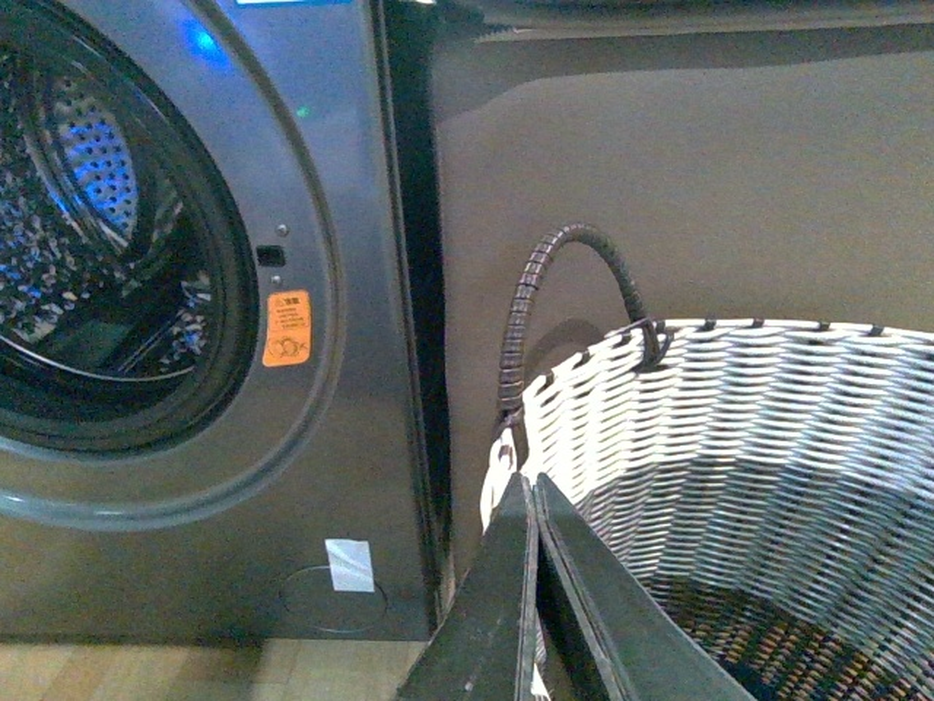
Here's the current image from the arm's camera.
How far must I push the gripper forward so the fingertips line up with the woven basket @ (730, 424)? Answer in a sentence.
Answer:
Ignoring sideways offset, the woven basket @ (730, 424) is ahead of the fingertips along the gripper's pointing direction by 0.264 m.
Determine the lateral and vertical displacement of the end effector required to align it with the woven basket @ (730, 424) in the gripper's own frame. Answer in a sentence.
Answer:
The in-plane displacement from the gripper axis to the woven basket @ (730, 424) amounts to 0.182 m right and 0.182 m down.
